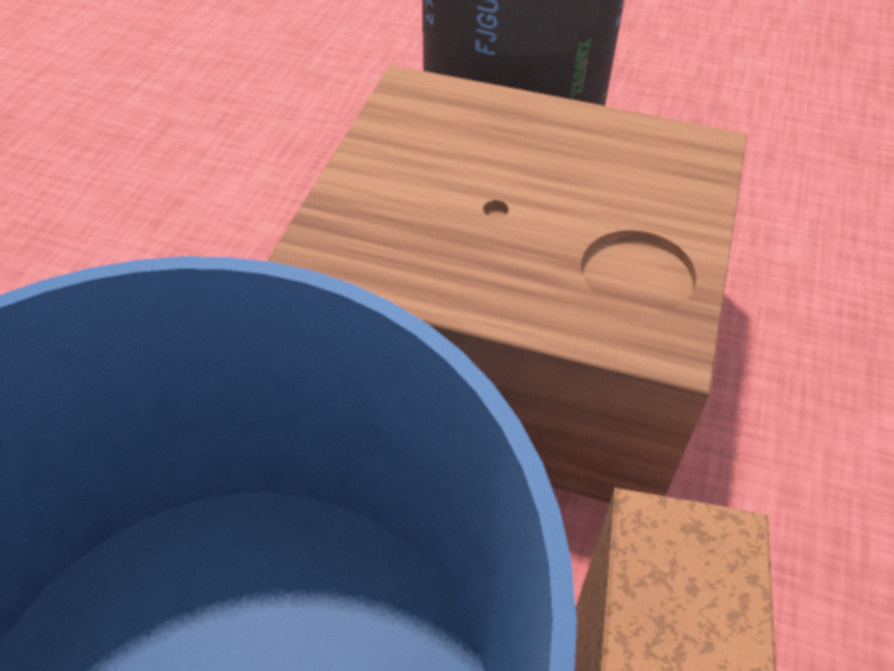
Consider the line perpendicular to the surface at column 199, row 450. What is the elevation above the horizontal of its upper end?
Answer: about 4°
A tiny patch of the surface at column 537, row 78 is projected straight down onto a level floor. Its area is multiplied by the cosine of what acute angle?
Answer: about 90°
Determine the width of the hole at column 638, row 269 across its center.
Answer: about 3 centimeters
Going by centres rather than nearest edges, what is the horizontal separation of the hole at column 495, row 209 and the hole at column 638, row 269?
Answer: about 4 centimeters
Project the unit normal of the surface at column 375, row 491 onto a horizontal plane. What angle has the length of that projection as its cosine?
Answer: about 4°
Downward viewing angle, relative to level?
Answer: about 51°
